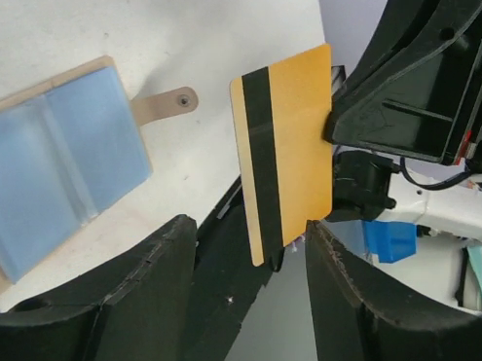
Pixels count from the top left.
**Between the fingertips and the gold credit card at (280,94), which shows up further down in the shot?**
the fingertips

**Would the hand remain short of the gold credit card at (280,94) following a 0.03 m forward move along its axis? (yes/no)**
yes

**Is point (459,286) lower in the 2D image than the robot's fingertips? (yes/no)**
yes

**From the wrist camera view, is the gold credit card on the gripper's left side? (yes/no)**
no

